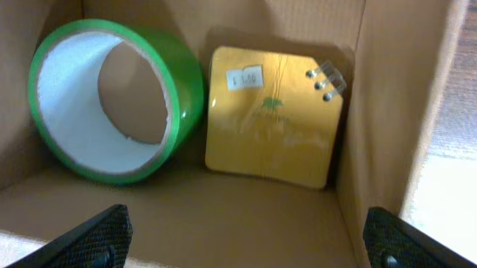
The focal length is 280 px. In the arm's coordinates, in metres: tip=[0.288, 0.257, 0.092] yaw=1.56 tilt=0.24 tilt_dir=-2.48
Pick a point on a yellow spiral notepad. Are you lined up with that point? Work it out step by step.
Yellow spiral notepad: pixel (274, 98)
Going straight down, the gripper lands at: (270, 137)
Gap right in the picture ≈ 0.003 m
Gap up in the picture ≈ 0.026 m
Picture right, in the arm's axes = (cos(yaw), sin(yaw)) = (cos(1.56), sin(1.56)) = (0.011, 1.000)
Picture up, in the arm's axes = (-sin(yaw), cos(yaw)) = (-1.000, 0.011)
Move = gap right * picture right + gap up * picture up = 0.003 * (0.011, 1.000) + 0.026 * (-1.000, 0.011) = (-0.026, 0.003) m
Target = tip + move = (0.288, 0.257) + (-0.026, 0.003) = (0.262, 0.260) m
Length of the move = sqrt((-0.026)^2 + 0.003^2) = 0.026 m
Lined up (within 0.02 m)? 0.026 >= 0.02, so no
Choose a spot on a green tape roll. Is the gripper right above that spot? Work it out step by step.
Green tape roll: pixel (113, 159)
Going straight down, the gripper lands at: (270, 137)
Gap right in the picture ≈ -0.097 m
Gap up in the picture ≈ -0.012 m
Picture right, in the arm's axes = (cos(yaw), sin(yaw)) = (cos(1.56), sin(1.56)) = (0.011, 1.000)
Picture up, in the arm's axes = (-sin(yaw), cos(yaw)) = (-1.000, 0.011)
Move = gap right * picture right + gap up * picture up = -0.097 * (0.011, 1.000) + (-0.012) * (-1.000, 0.011) = (0.011, -0.097) m
Target = tip + move = (0.288, 0.257) + (0.011, -0.097) = (0.299, 0.160) m
Length of the move = sqrt(0.011^2 + (-0.097)^2) = 0.098 m
Lined up (within 0.02 m)? 0.098 >= 0.02, so no
